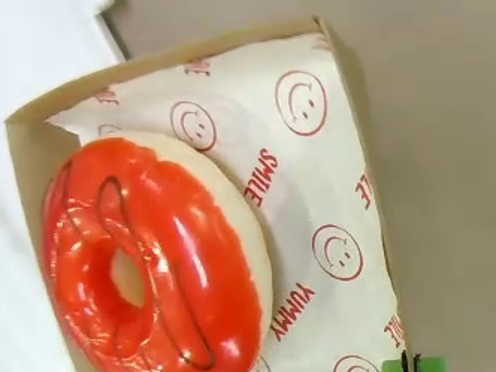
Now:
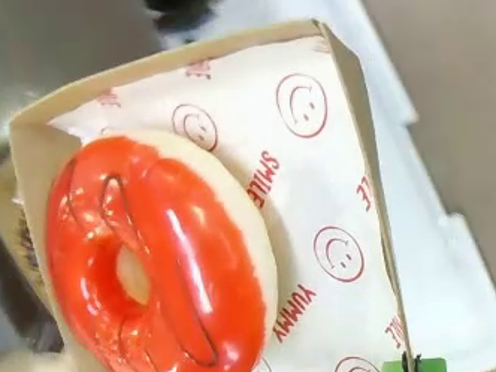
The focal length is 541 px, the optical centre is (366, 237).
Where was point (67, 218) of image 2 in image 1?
moved
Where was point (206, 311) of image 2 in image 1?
moved
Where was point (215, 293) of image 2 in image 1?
moved
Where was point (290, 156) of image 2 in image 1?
moved
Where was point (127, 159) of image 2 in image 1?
moved
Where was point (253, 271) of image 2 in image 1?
moved
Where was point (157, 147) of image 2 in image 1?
moved
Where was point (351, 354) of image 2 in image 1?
moved
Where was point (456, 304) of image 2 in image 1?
hidden
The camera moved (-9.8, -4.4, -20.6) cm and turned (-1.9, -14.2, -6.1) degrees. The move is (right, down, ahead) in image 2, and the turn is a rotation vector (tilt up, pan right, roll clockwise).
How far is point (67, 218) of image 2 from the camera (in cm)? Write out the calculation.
In image 1: it moved, so can't triangulate
Estimated depth ~ 15.5 cm
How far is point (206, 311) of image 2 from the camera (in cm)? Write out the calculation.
In image 1: it moved, so can't triangulate
Estimated depth ~ 14.1 cm
